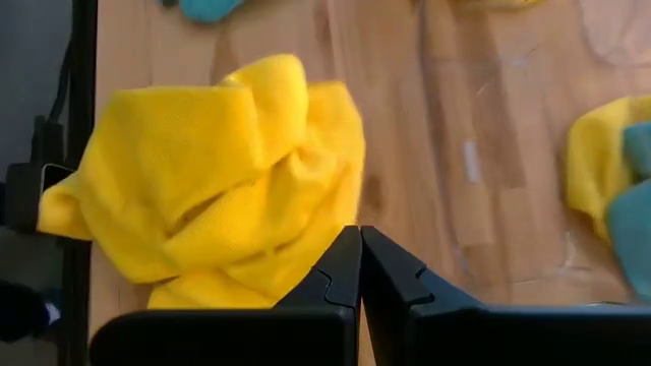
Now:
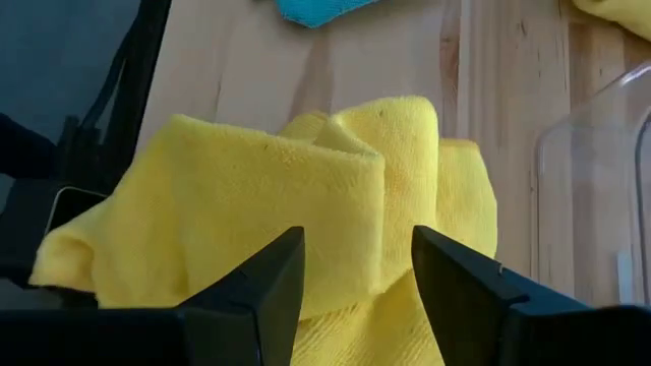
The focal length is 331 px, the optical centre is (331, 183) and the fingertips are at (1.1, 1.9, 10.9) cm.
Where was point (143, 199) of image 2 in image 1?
[107, 150]
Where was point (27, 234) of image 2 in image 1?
[27, 202]
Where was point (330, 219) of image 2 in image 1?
[223, 128]
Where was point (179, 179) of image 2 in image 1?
[127, 128]
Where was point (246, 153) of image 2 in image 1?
[166, 99]
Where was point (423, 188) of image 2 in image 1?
[293, 110]
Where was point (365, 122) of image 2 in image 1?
[249, 75]
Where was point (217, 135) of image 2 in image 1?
[147, 94]
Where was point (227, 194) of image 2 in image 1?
[159, 128]
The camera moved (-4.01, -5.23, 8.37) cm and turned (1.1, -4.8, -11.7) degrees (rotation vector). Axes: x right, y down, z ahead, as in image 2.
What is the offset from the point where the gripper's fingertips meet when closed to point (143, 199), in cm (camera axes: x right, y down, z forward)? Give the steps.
Match in image 1: (107, 150)
Lens distortion: small
Corrected for the turn = (107, 150) rotated by (-1.1, 4.8, 11.7) degrees = (156, 118)
Parallax in y = 118 - 199 = -81 px
Pixels from centre = 118 - 183 = -65 px
Depth = (focal length * move down - pixels from centre * move ahead) / parallax = (331 * (-5.23) - (-65) * 8.37) / (-81) = (-1731.13 - (-544.05)) / (-81) = -1187.08 / (-81) = 14.7 cm
Right of the camera = (x - centre x) * depth / focal length = (143 - 331) * 14.7 / 331 = -8.3 cm
Down from the camera = (y - centre y) * depth / focal length = (199 - 183) * 14.7 / 331 = 0.7 cm
Offset = (right, down, depth) - fingertips = (-8.3, 0.7, 14.7) - (1.1, 1.9, 10.9) = (-9.4, -1.2, 3.8) cm
Would the fingertips close on that exact spot? no
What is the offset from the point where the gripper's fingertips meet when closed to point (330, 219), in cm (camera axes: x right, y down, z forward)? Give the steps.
Match in image 1: (223, 128)
Lens distortion: small
Corrected for the turn = (223, 128) rotated by (-1.1, 4.8, 11.7) degrees = (265, 118)
Parallax in y = 118 - 219 = -101 px
Pixels from centre = 118 - 183 = -65 px
Depth = (focal length * move down - pixels from centre * move ahead) / parallax = (331 * (-5.23) - (-65) * 8.37) / (-101) = (-1731.13 - (-544.05)) / (-101) = -1187.08 / (-101) = 11.8 cm
Right of the camera = (x - centre x) * depth / focal length = (330 - 331) * 11.8 / 331 = 0.0 cm
Down from the camera = (y - centre y) * depth / focal length = (219 - 183) * 11.8 / 331 = 1.3 cm
Offset = (right, down, depth) - fingertips = (0.0, 1.3, 11.8) - (1.1, 1.9, 10.9) = (-1.1, -0.6, 0.9) cm
Would the fingertips close on that exact spot? maybe
